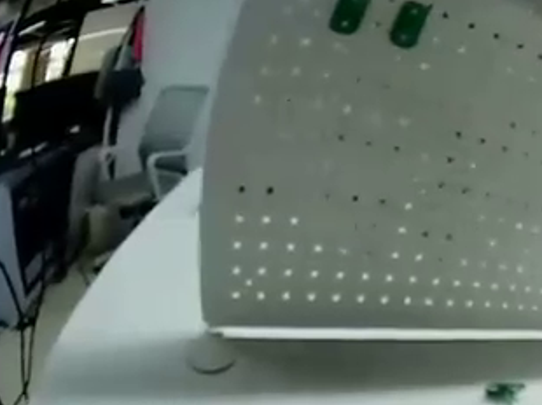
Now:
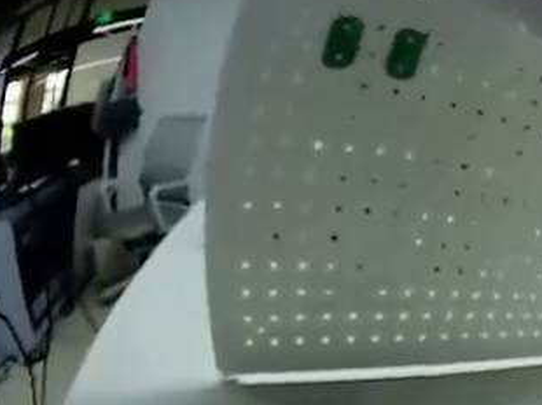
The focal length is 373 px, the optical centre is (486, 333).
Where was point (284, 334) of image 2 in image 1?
[271, 288]
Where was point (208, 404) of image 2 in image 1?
[191, 354]
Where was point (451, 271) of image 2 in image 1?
[441, 238]
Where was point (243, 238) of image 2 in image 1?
[239, 191]
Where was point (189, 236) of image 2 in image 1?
[185, 199]
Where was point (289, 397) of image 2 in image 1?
[273, 353]
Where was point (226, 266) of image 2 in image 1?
[219, 218]
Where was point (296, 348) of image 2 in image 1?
[282, 303]
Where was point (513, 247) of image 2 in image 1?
[503, 218]
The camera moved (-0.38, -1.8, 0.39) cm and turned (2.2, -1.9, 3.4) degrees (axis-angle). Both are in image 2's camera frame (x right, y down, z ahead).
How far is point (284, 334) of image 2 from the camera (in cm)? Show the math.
Same point in image 1: (271, 288)
Lens distortion: too large to triangulate
Estimated depth ≈ 31.3 cm
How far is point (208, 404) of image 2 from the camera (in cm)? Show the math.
Same point in image 1: (191, 354)
Lens distortion: too large to triangulate
Estimated depth ≈ 27.7 cm
